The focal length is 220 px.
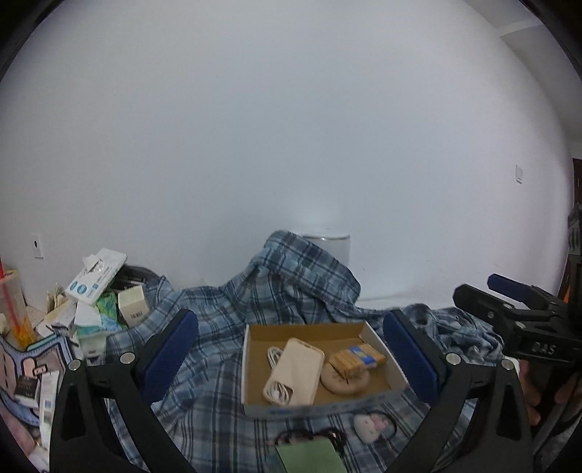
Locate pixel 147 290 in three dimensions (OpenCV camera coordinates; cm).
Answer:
(-31.9, 9.9, 41.7)

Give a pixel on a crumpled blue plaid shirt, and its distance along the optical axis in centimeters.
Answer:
[291,284], 40.3 centimeters

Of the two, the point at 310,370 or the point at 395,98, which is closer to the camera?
the point at 310,370

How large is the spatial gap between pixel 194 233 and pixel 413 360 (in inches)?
20.62

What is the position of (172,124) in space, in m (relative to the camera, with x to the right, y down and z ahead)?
(-0.284, -0.289, 0.425)

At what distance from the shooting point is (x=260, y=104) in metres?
0.445

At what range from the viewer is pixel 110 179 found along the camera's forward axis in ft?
1.401

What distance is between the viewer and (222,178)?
0.483 m

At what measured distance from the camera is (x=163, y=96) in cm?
39.7

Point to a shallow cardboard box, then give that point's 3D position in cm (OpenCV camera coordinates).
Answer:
[313,329], at (4.3, 16.3, 41.0)

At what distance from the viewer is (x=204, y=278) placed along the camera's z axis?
0.540 m

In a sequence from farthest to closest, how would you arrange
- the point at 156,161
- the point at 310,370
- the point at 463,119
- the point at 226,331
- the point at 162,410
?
1. the point at 463,119
2. the point at 156,161
3. the point at 226,331
4. the point at 310,370
5. the point at 162,410

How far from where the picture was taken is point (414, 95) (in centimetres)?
47.6

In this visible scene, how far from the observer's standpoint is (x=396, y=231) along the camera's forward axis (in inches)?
23.01

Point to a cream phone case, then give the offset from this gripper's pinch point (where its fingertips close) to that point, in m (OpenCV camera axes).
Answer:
[298, 368], offset (0.013, 0.166, 0.197)

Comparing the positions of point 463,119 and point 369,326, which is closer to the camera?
point 369,326

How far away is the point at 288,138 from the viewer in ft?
1.571

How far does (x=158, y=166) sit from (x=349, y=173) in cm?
47.0

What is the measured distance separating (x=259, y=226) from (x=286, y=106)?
298 millimetres

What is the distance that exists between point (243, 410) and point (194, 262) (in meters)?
0.387

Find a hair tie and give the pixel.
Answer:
(369, 428)
